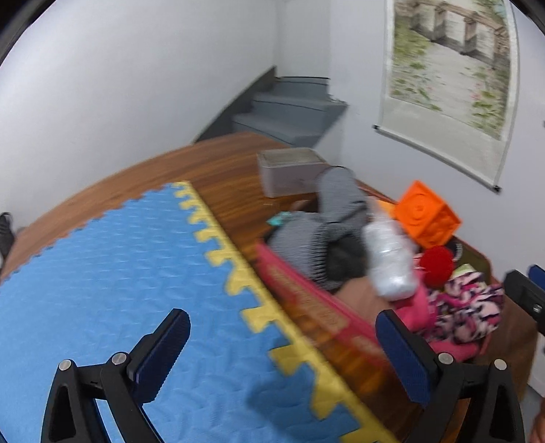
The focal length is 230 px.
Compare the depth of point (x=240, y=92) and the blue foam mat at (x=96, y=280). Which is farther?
Point (x=240, y=92), I'd say.
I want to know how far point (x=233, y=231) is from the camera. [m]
The camera is 0.325 meters from point (x=233, y=231).
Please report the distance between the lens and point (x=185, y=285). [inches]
It's roughly 8.7 inches from the lens.
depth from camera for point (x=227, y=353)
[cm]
Its depth is about 16.2 centimeters.
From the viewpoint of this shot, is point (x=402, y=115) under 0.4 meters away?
No
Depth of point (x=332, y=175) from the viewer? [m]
Looks like 0.245 meters.
